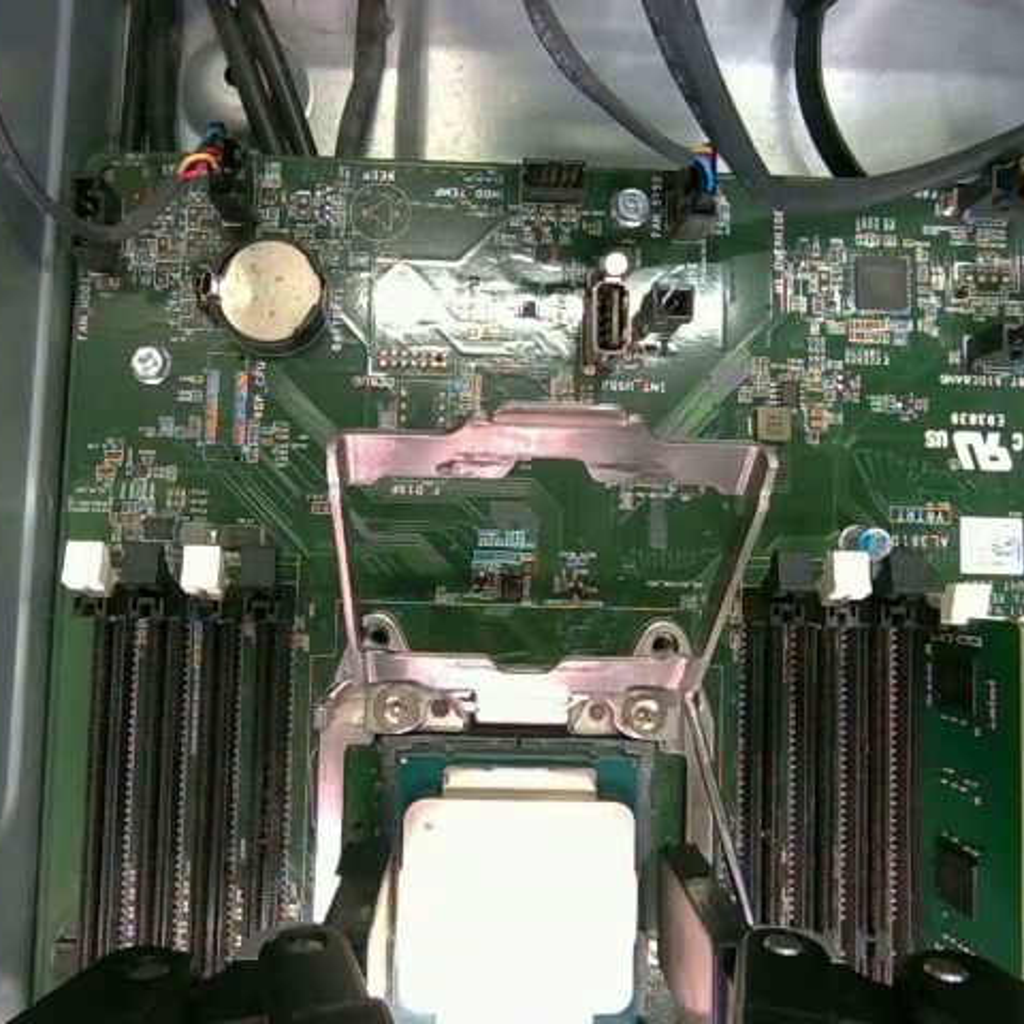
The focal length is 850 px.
width of the round coin battery at (269, 291)? In millimetres, please.
22
Camera-to-cpu at (513, 899) range? In millimetres, please.
149
What's the depth of the round coin battery at (269, 291) in this frame? In millimetres, please.
162
